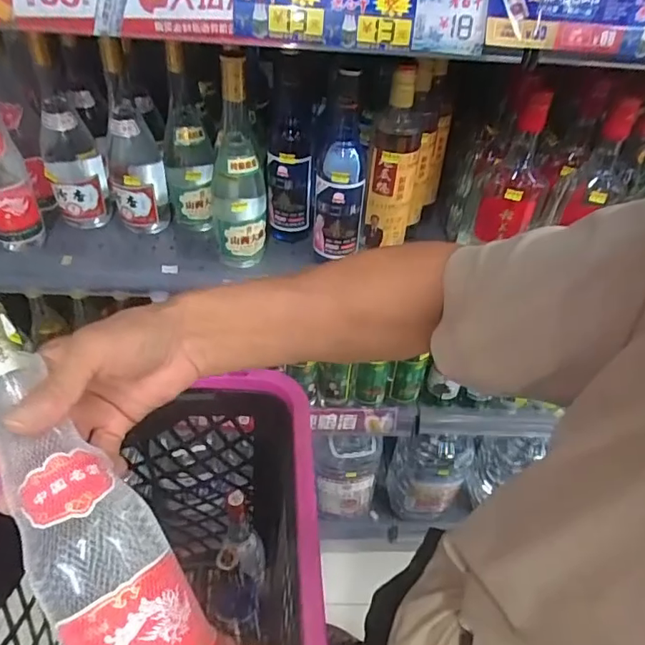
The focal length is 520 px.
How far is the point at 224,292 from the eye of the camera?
1.160 ft

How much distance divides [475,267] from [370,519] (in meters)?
0.974

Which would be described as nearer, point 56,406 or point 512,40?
point 56,406

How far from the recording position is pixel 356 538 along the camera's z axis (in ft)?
3.912

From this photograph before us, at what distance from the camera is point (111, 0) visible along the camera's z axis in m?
0.486

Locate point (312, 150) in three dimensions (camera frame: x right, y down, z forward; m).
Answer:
(-0.013, -0.236, 0.715)

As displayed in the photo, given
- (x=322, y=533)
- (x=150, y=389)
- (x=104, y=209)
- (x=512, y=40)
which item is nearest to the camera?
(x=150, y=389)

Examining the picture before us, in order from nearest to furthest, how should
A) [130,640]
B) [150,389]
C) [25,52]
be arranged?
[130,640] → [150,389] → [25,52]

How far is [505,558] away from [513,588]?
1.6cm

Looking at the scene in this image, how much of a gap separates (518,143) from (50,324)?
0.748 meters

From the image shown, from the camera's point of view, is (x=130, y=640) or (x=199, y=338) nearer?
(x=130, y=640)

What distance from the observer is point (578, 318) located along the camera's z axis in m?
0.271

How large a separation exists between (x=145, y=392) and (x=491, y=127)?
589mm

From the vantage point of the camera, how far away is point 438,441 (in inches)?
42.42

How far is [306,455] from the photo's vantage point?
0.663 meters

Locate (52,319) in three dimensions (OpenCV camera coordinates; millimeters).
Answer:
(-434, -6, 858)

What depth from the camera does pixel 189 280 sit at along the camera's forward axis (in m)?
0.725

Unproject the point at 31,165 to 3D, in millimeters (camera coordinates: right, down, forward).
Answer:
(-395, -213, 721)

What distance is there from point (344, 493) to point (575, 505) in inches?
34.93

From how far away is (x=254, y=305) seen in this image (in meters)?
0.357

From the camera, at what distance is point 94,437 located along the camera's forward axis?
0.343 m

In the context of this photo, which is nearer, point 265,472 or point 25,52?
point 25,52

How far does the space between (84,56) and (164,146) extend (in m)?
0.141
